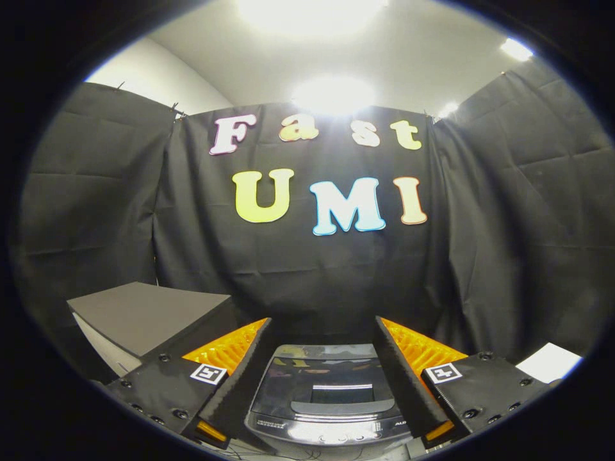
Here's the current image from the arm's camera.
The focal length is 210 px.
- Estimate depth: the spot at (202,242). (in millimeters) Answer in JSON.
- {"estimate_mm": 1019}
- Is the spot at (409,93) at a shallower depth than the spot at (430,129)? Answer in JSON.
- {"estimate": false}
- Distance between the spot at (201,184) and the spot at (409,93) please
(in millimeters) Answer in JSON.
- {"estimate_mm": 2741}
